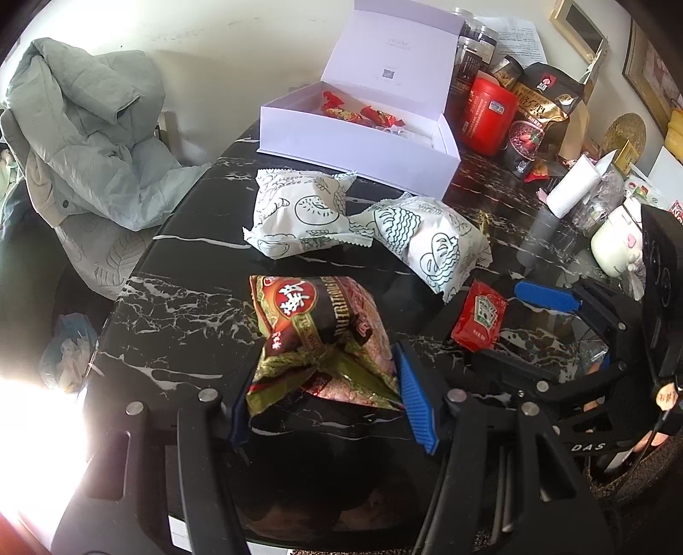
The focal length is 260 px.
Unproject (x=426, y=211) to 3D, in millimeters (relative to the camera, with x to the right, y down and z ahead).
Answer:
(64, -43, 169)

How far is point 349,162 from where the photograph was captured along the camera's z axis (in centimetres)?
26.8

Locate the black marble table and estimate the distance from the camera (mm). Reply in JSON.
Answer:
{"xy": [179, 307], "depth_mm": 152}

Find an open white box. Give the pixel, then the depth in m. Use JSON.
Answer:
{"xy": [357, 144], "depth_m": 0.248}

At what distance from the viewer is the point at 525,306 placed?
20.0cm

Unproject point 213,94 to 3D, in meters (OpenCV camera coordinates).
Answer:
(-0.351, -0.526, 0.576)

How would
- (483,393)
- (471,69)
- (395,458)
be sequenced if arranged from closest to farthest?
(395,458), (483,393), (471,69)

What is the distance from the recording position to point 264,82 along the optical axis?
55.6 cm

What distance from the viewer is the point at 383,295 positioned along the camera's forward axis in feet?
0.603

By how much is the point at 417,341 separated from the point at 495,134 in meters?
0.469

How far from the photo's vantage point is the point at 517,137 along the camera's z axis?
38.5cm

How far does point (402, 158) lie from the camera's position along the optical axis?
0.246 meters

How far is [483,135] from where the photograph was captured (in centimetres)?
39.9

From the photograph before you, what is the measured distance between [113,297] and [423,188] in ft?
2.217

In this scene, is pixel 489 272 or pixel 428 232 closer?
pixel 428 232

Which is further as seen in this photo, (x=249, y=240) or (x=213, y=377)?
(x=249, y=240)

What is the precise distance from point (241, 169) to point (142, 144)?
0.632m

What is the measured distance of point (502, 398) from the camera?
0.143 metres

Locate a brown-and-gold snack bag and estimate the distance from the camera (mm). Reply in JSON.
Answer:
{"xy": [318, 332], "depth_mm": 98}

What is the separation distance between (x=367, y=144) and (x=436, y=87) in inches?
10.65
